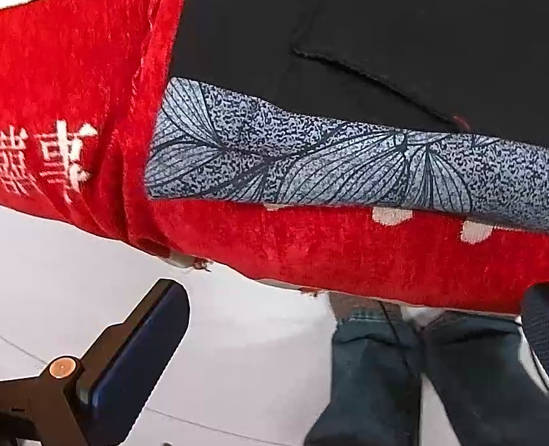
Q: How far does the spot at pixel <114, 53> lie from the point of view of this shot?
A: 22.1 centimetres.
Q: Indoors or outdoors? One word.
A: Indoors
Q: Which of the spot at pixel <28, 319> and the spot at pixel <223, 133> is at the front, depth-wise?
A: The spot at pixel <223, 133>.
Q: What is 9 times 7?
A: 9 times 7 is 63.
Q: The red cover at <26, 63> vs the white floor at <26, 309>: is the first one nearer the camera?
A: Yes.
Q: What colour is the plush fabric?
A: The plush fabric is red.
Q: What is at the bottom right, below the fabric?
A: It is a person's lower legs in trousers.
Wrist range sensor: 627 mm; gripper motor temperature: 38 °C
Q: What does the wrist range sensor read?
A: The wrist range sensor reads 627 mm.
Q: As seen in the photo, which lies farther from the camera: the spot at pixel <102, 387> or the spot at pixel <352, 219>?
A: The spot at pixel <352, 219>.
